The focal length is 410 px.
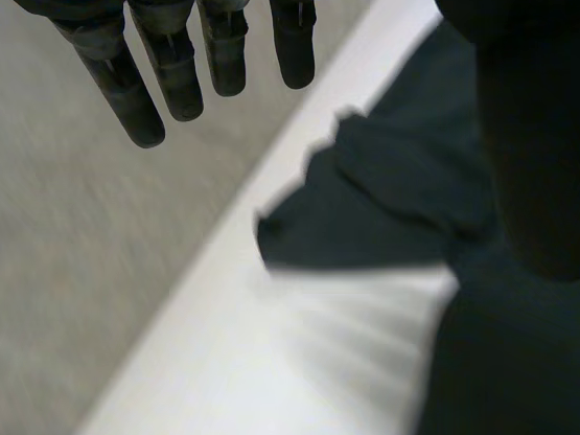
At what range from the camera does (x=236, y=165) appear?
758 mm

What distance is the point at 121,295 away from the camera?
0.677m

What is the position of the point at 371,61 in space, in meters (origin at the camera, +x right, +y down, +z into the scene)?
(0.135, -0.258, 0.680)

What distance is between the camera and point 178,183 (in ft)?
2.328

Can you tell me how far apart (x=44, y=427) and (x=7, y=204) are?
347mm

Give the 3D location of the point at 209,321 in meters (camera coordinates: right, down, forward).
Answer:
(-0.110, 0.143, 0.562)

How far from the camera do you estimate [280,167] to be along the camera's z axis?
27.50 inches

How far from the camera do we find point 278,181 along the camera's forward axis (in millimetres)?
673

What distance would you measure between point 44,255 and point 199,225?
239 millimetres

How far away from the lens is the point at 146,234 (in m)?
0.690

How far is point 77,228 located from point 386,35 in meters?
0.595

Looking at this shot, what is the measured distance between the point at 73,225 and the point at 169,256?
15.5cm

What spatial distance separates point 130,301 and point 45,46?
403 mm

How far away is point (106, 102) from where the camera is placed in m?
0.646

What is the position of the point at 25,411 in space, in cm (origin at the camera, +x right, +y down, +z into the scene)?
(-40.1, 29.5, 62.2)

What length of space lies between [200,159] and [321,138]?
0.220 m

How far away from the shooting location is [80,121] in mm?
633

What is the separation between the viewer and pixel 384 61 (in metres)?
0.642
